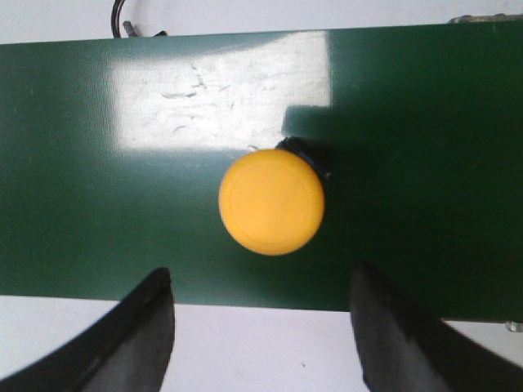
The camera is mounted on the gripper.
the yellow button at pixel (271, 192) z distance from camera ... 14 cm
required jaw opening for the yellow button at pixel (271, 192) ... 4 cm
